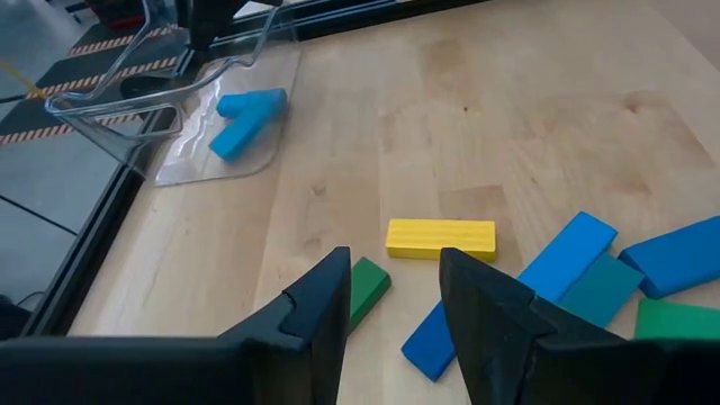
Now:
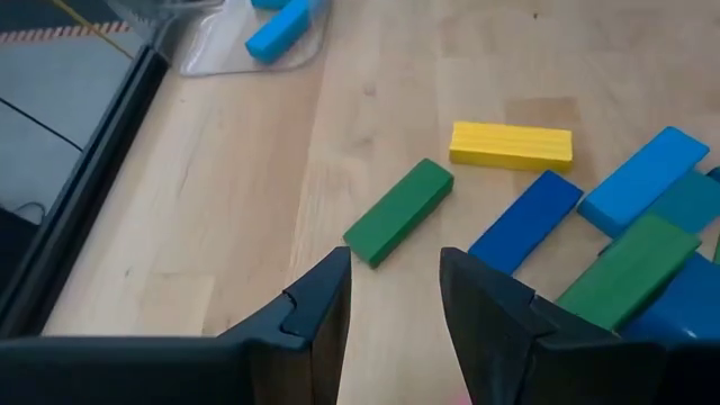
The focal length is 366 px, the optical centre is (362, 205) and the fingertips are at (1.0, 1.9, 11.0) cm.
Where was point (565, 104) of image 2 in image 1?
[493, 192]
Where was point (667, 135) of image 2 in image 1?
[580, 219]
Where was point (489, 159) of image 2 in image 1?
[422, 253]
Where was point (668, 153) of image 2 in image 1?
[583, 236]
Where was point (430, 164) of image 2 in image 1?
[367, 263]
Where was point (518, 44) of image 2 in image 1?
[450, 137]
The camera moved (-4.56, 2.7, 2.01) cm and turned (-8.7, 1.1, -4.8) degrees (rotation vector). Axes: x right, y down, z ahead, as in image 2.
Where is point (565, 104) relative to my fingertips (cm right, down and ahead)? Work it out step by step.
Match in image 1: (493, 192)
Lens distortion: small
Corrected for the turn = (493, 192) rotated by (8.7, -1.1, 4.8) degrees = (490, 147)
Shift in x = 490 - 565 = -75 px
Pixels from centre = 490 - 362 = 128 px
Depth = (focal length · move right - pixels from centre · move ahead) / shift = (366 · (-4.56) - 128 · 2.01) / (-75) = (-1668.96 - 257.28) / (-75) = -1926.24 / (-75) = 25.7 cm
Right of the camera ≈ 14.4 cm
Down from the camera ≈ -7.2 cm
From the fingertips = (right, down, depth) - fingertips = (14.4, -7.2, 25.7) - (1.0, 1.9, 11.0) = (13.4, -9.1, 14.7) cm
Would closing now pinch that exact spot? no
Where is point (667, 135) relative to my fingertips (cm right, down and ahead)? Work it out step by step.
Match in image 1: (580, 219)
Lens distortion: small
Corrected for the turn = (580, 219) rotated by (8.7, -1.1, 4.8) degrees = (571, 181)
Shift in x = 571 - 667 = -96 px
Pixels from centre = 571 - 362 = 209 px
Depth = (focal length · move right - pixels from centre · move ahead) / shift = (366 · (-4.56) - 209 · 2.01) / (-96) = (-1668.96 - 420.09) / (-96) = -2089.05 / (-96) = 21.8 cm
Right of the camera ≈ 18.4 cm
Down from the camera ≈ -4.3 cm
From the fingertips = (right, down, depth) - fingertips = (18.4, -4.3, 21.8) - (1.0, 1.9, 11.0) = (17.4, -6.2, 10.8) cm
Would closing now pinch that exact spot? no
